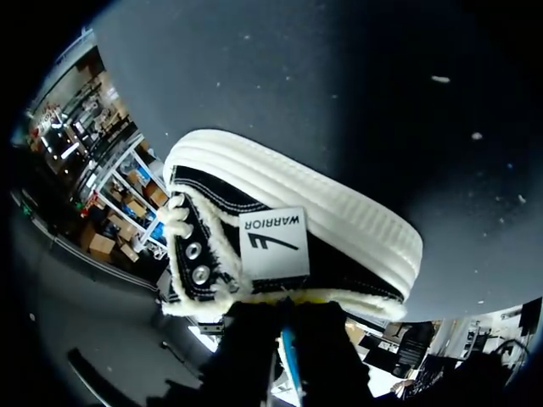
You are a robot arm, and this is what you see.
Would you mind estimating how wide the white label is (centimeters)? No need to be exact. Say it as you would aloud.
three centimetres
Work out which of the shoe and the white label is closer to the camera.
the white label
